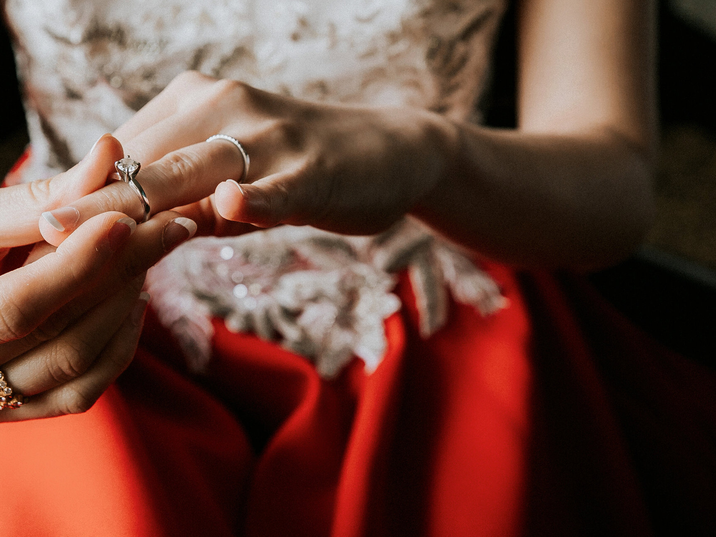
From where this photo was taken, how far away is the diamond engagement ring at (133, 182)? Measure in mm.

243 millimetres.

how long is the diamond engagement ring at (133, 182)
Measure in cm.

2.2 centimetres.

